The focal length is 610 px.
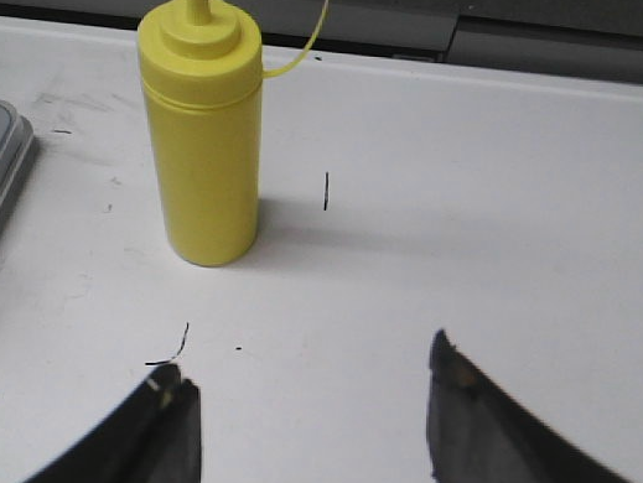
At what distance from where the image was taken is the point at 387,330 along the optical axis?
40.2cm

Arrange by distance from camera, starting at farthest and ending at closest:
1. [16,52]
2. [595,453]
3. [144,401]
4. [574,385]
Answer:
[16,52], [574,385], [595,453], [144,401]

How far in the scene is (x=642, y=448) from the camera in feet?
1.23

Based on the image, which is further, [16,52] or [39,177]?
[16,52]

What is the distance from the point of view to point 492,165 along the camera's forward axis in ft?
1.64

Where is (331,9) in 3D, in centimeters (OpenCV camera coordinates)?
(0.9, -20.3, 53.5)

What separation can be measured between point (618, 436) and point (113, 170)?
0.38 meters

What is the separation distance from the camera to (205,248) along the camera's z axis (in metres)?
0.39

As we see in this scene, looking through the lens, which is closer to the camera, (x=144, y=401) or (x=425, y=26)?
(x=144, y=401)

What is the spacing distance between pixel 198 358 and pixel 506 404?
304mm

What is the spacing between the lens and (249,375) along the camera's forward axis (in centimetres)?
37.1

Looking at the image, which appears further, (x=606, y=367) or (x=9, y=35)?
(x=9, y=35)

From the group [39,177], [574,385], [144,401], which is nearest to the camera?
[144,401]

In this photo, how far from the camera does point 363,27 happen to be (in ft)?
1.80

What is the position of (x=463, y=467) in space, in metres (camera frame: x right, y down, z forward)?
(0.022, 0.034, 0.095)

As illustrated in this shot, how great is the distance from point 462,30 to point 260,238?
0.28 meters

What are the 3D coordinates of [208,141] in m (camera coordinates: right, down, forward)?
(-0.058, -0.052, 0.313)

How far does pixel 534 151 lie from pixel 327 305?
0.770 feet

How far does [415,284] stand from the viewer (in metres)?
0.42

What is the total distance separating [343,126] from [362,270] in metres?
0.14

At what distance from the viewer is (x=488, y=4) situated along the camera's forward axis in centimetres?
50.8

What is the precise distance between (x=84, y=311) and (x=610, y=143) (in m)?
0.44

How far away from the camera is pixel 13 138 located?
1.355 ft
